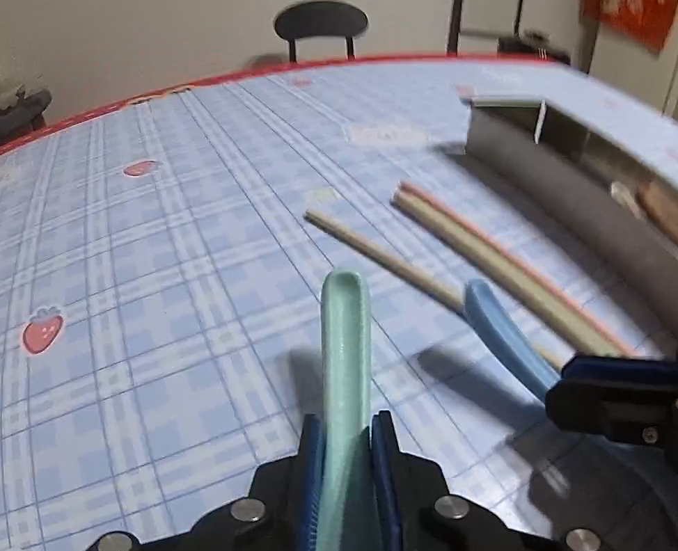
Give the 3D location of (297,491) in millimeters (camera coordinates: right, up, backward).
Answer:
(-9, -46, -83)

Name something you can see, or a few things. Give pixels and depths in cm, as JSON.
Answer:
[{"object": "blue spoon", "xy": [505, 330], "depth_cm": 14.2}, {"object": "black chair", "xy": [321, 27], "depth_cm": 101.0}, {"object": "mint green spoon", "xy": [345, 364], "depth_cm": 12.8}, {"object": "tray", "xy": [568, 184], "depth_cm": 22.6}]

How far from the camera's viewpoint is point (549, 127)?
32.3cm

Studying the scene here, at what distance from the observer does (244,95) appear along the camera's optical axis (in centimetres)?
41.5

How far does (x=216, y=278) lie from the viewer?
20.0 centimetres

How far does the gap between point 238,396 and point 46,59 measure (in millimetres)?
1185

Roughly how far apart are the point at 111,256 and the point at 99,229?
35mm

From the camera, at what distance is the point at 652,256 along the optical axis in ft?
0.592

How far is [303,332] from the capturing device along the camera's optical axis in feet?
0.578

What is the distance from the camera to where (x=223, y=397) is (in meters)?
0.151

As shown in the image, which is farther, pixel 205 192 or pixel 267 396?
pixel 205 192

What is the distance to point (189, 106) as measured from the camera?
39.7 centimetres

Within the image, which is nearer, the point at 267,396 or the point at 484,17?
the point at 267,396

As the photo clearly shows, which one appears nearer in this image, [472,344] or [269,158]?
[472,344]

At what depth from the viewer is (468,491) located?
12.4 centimetres

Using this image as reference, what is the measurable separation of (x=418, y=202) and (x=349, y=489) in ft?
0.585

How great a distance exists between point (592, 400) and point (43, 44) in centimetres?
127.9

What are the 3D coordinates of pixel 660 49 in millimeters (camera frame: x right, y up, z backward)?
(1317, 1001, -1226)
